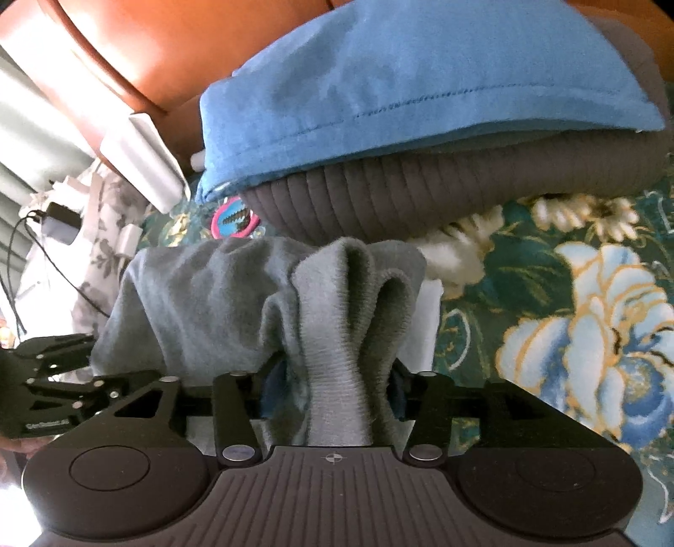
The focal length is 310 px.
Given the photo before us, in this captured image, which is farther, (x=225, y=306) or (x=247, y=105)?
(x=247, y=105)

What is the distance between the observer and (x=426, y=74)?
176 millimetres

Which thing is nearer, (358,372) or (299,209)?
(358,372)

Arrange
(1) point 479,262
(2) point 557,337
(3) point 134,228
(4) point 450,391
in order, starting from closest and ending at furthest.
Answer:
(4) point 450,391
(2) point 557,337
(1) point 479,262
(3) point 134,228

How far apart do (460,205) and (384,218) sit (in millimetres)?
68

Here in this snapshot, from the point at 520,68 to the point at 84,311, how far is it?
0.565 m

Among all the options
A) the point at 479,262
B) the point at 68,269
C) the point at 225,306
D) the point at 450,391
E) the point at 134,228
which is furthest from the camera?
the point at 134,228

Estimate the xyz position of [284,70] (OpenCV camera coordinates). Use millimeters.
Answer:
(-40, -179, 212)

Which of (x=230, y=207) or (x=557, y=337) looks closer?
(x=557, y=337)

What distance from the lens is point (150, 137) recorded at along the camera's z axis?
336mm

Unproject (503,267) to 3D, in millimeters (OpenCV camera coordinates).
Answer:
(149, -18, 249)

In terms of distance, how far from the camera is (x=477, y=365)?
0.233m

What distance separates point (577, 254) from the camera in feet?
0.730

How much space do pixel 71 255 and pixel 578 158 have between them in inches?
25.40

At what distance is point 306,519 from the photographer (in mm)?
39

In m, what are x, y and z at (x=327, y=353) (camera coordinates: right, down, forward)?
(-0.002, 0.021, 0.100)

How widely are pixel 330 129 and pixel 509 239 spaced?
0.599 feet

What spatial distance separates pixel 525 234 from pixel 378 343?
0.225 m

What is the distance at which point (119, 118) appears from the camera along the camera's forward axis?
329 millimetres

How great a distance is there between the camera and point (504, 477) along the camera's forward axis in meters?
0.044

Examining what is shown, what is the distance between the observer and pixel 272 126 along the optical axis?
20.7 cm

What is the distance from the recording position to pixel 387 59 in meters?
0.185
